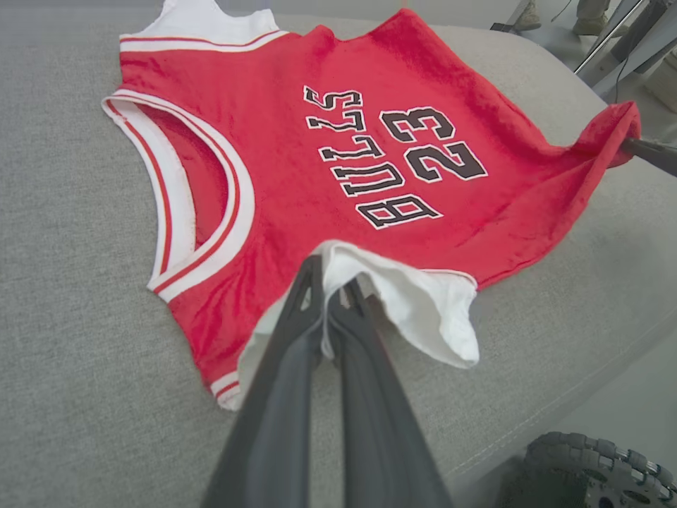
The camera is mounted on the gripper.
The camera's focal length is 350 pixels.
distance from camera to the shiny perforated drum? shiny perforated drum not visible
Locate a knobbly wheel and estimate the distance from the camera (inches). 594,469, 18 inches
